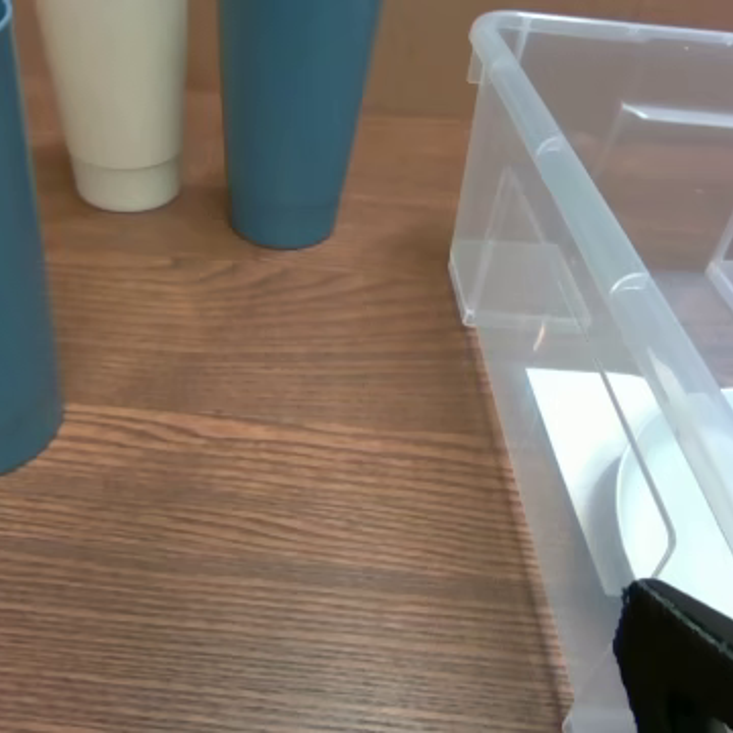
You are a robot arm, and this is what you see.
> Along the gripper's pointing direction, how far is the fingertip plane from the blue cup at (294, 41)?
0.283 m along the approach axis.
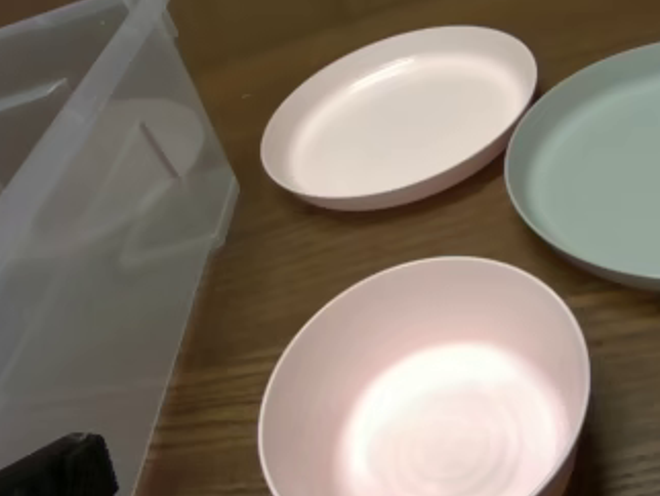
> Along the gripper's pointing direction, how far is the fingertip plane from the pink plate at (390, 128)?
0.368 m along the approach axis.
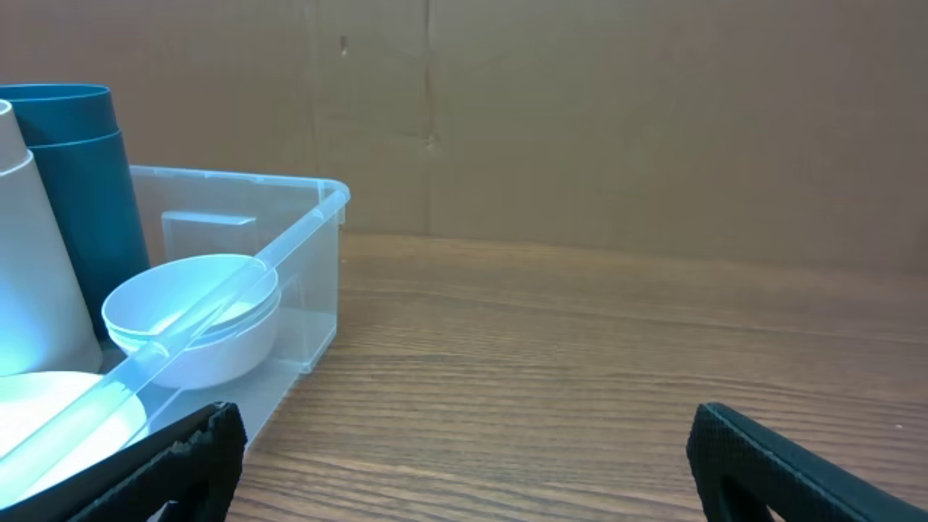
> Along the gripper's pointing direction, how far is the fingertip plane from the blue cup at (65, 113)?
0.267 m along the approach axis.
